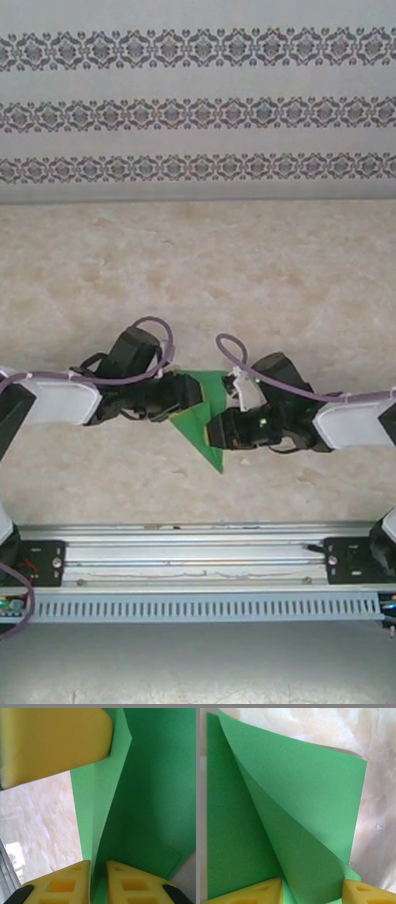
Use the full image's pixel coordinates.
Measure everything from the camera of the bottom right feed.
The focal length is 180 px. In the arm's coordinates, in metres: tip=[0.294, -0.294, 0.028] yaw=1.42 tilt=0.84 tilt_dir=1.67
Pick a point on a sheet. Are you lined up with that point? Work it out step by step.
Sheet: pixel (304, 801)
Spot straight below the gripper: (312, 888)
Error right in the picture ≈ 0.006 m (measured in the arm's xy plane; from this camera angle, the point appears left of the landing spot)
Error up in the picture ≈ 0.042 m
Picture right, in the arm's axes = (cos(yaw), sin(yaw)) = (cos(1.42), sin(1.42)) = (0.150, 0.989)
Picture up, in the arm's axes = (-sin(yaw), cos(yaw)) = (-0.989, 0.150)
Move = error right × picture right + error up × picture up = 0.006 × (0.150, 0.989) + 0.042 × (-0.989, 0.150) = (-0.041, 0.012) m
New position = tip + move = (0.294, -0.294) + (-0.041, 0.012) = (0.253, -0.282) m
Distance to move = √((-0.041)² + 0.012²) = 0.043 m
Lined up (within 0.02 m)? 0.043 ≥ 0.02, so no
